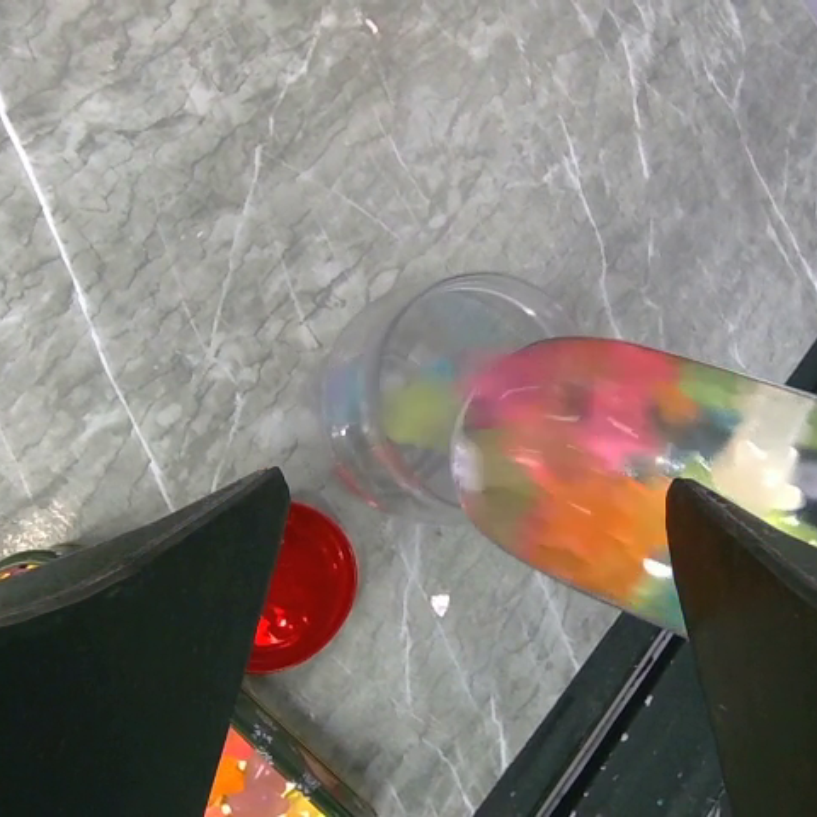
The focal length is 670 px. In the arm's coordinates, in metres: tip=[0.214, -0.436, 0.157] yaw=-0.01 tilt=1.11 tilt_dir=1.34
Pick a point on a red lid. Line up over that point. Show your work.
Red lid: at (307, 588)
Spot straight below the gripper: (351, 511)
Offset right in the image ≈ -0.017 m
Offset up in the image ≈ -0.030 m
Image right, in the arm's axes = (cos(yaw), sin(yaw)) = (cos(-0.01), sin(-0.01)) = (1.000, -0.010)
Image up, in the arm's axes = (-sin(yaw), cos(yaw)) = (0.010, 1.000)
Move = offset right · image right + offset up · image up = -0.017 · (1.000, -0.010) + (-0.030) · (0.010, 1.000) = (-0.017, -0.030) m
Goal = tip + move = (0.214, -0.436) + (-0.017, -0.030) = (0.197, -0.466) m
Distance to move = √((-0.017)² + (-0.030)²) = 0.034 m
Lined up before the move (within 0.02 m)? 0.034 ≥ 0.02, so no
